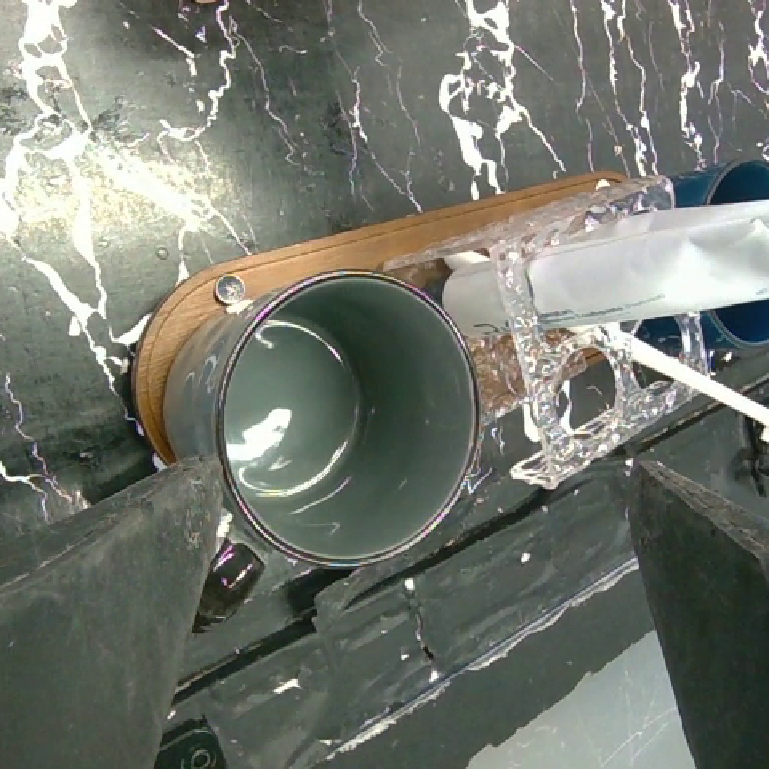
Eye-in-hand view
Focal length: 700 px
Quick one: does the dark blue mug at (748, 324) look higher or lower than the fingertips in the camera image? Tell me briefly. The dark blue mug at (748, 324) is higher in the camera image.
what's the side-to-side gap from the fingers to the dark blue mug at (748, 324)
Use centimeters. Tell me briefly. 16.1 cm to the right or so.
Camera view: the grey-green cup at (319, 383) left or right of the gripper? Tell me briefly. My answer: left.
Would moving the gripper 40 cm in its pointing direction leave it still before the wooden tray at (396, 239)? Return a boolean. false
